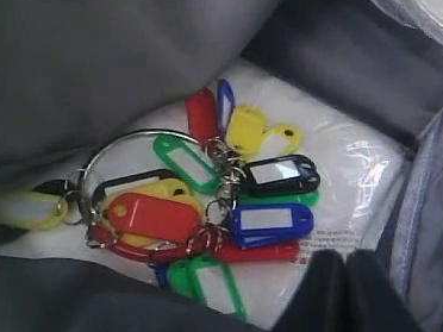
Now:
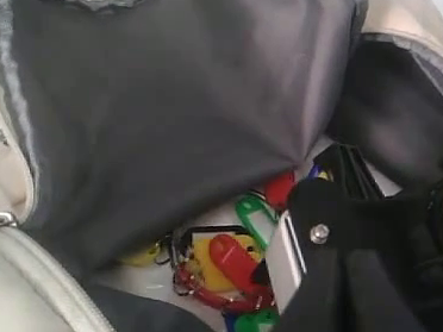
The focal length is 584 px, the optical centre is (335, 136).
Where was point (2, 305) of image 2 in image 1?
out of view
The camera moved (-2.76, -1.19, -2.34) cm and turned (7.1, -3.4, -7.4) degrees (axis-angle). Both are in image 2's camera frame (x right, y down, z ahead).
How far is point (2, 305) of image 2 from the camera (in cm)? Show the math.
Match in image 1: out of view, so can't triangulate
Depth by eye ≈ 20.2 cm
